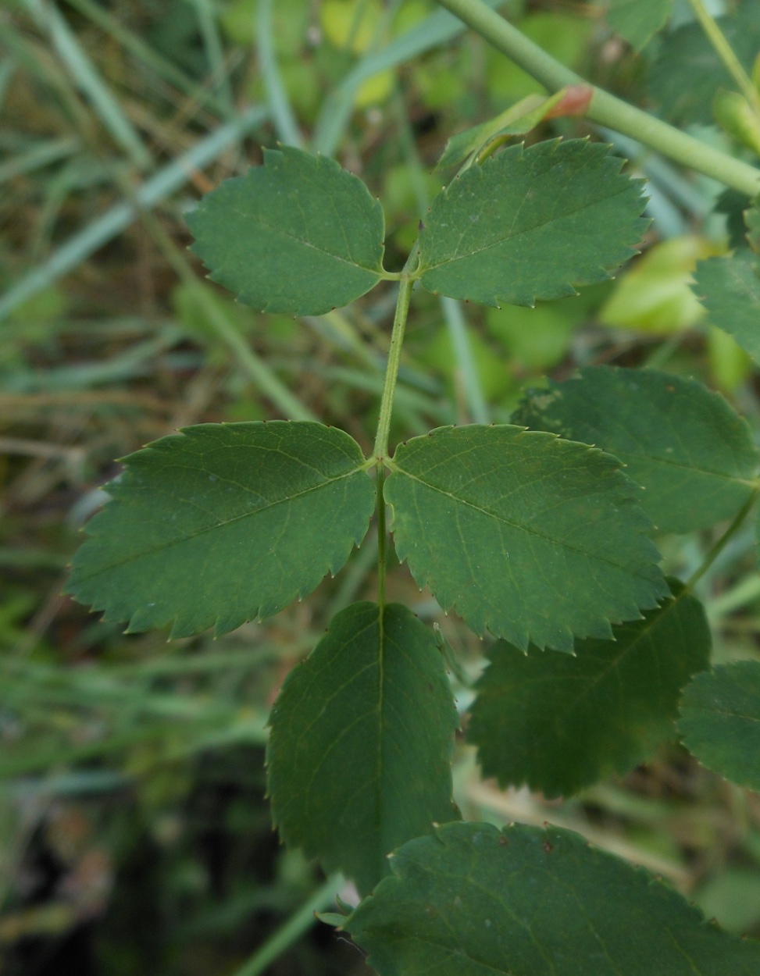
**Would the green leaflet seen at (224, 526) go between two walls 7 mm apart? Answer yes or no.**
No

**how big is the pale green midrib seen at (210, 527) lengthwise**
I'd say 26 mm.

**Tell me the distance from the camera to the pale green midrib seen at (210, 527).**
102 mm or so.

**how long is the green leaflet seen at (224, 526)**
Probably 27 mm.

